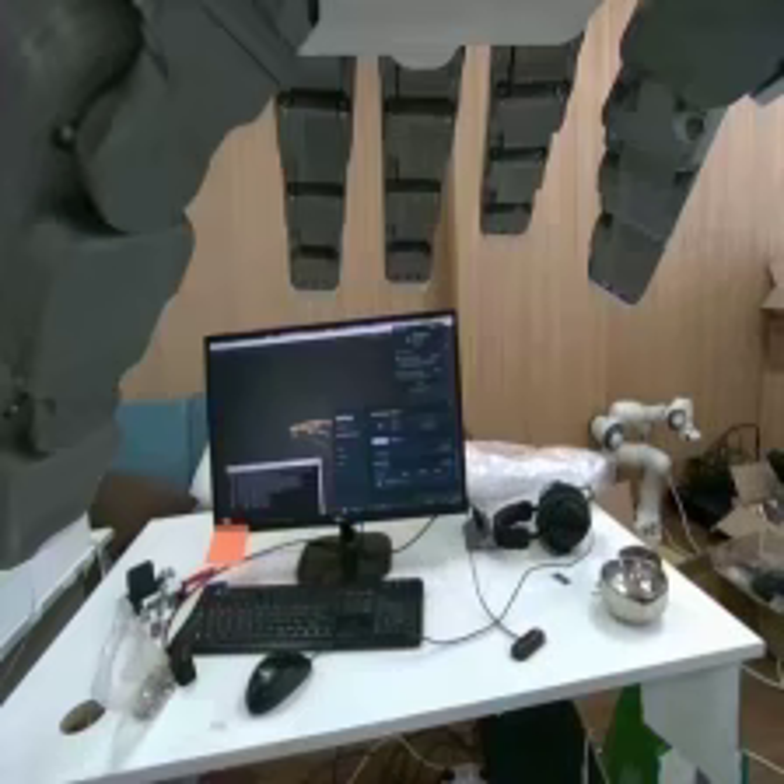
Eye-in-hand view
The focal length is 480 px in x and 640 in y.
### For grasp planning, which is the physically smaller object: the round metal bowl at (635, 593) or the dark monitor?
The round metal bowl.

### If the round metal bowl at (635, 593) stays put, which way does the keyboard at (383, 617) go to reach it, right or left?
Right.

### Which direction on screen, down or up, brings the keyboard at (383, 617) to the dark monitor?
Up.

